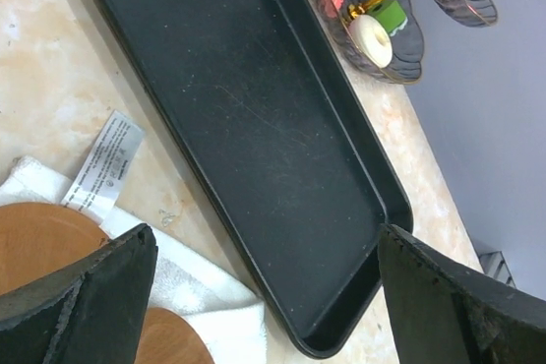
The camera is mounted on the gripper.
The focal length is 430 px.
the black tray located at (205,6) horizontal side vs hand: left
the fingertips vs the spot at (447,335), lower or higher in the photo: higher
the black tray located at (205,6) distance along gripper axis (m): 0.27
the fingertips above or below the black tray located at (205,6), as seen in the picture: below
